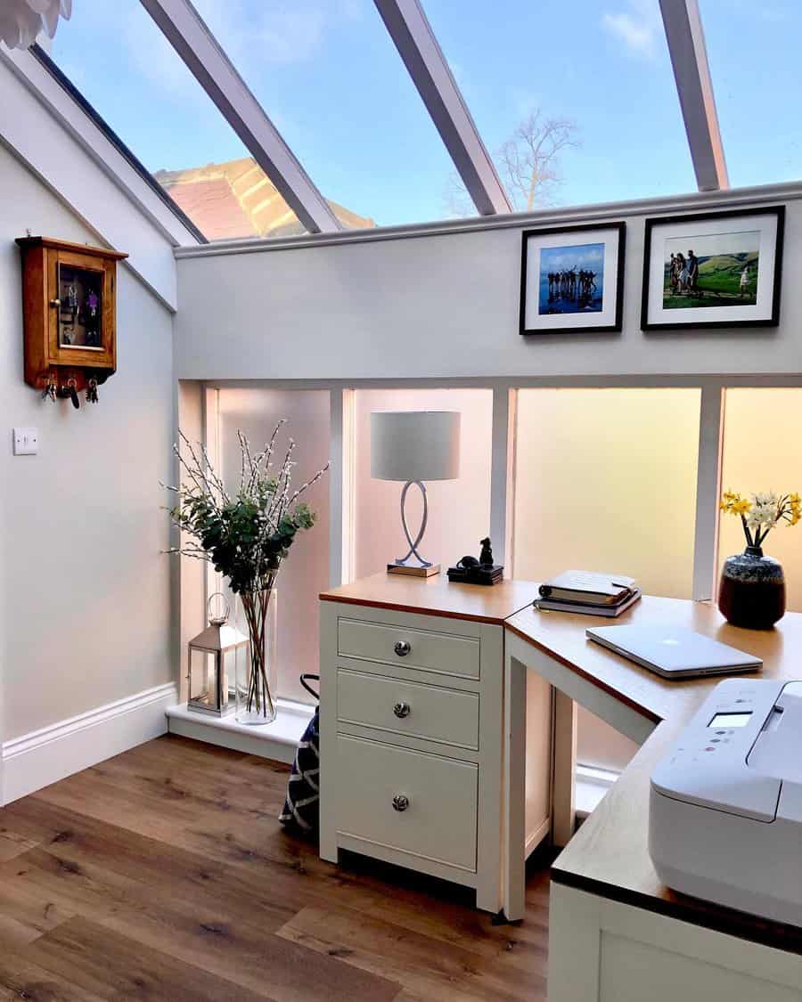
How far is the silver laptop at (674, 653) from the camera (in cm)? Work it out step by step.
Endpoints: (586, 631), (761, 667)
Physical size ≈ 36.6 cm
Apparent size = √((761 - 586)² + (667 - 631)²) = 179 px
Focal length ≈ 870 px
Distance = focal length × physical size / apparent size = 870 × 36.6 / 179 = 177.9 cm
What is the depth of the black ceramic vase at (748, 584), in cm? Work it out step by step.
Endpoints: (751, 549), (751, 629)
Physical size ≈ 19.4 cm
Apparent size = 629 - 549 = 80 px
Distance = focal length × physical size / apparent size = 870 × 19.4 / 80 = 211.0 cm
